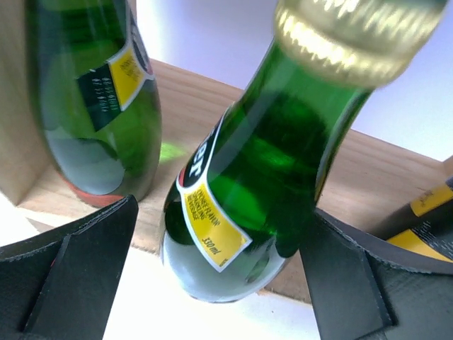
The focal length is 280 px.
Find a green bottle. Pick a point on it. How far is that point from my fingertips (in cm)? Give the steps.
Where the fingertips would meet: at (214, 204), depth ≈ 14.9 cm
Green bottle: at (95, 95), depth ≈ 11.9 cm
Forward = object depth - fingertip depth = 11.9 - 14.9 = -3.0 cm
Right of the fingertips ≈ -5.0 cm
Down from the fingertips ≈ -5.0 cm
Distance = √(forward² + right² + down²) = √((-3.0)² + (-5.0)² + (-5.0)²) = 7.7 cm
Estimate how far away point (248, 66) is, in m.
0.315
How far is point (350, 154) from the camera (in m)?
0.283
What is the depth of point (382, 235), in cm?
18.2
